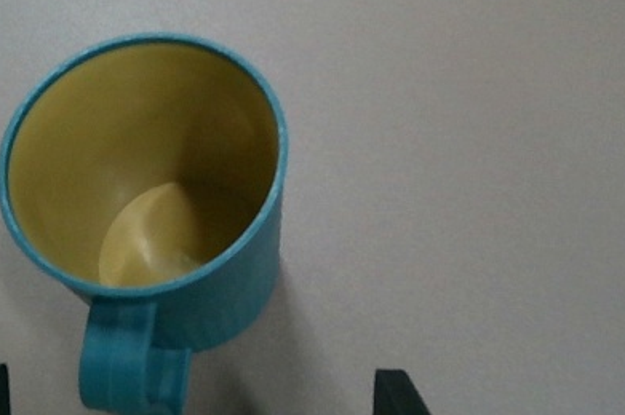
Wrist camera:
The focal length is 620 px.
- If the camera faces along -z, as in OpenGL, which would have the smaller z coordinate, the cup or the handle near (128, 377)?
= the cup
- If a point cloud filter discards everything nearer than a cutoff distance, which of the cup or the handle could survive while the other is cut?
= the cup
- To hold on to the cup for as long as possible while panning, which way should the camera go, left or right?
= left
